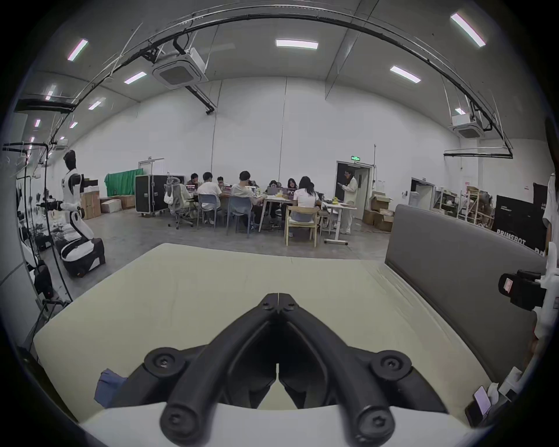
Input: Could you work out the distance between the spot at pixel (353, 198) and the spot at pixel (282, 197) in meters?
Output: 1.76
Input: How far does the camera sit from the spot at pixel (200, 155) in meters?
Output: 5.53
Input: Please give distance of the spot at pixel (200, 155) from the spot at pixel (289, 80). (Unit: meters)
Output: 4.56
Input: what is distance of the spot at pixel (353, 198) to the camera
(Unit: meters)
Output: 3.78
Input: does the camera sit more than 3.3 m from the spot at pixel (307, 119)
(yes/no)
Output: Yes.
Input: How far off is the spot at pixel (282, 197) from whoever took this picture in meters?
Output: 3.80
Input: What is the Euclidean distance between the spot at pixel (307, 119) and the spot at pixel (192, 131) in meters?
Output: 4.46
